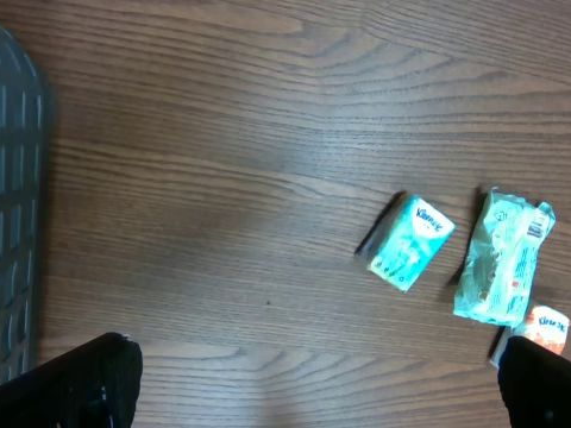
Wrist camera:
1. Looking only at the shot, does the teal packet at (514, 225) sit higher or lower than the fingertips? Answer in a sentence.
In the shot, the teal packet at (514, 225) appears higher than the fingertips.
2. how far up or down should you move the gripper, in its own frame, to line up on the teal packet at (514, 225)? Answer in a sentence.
Shift 8.7cm down.
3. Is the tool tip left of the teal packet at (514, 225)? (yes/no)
yes
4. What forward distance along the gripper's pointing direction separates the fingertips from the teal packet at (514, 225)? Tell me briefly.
Estimated 23.3cm.
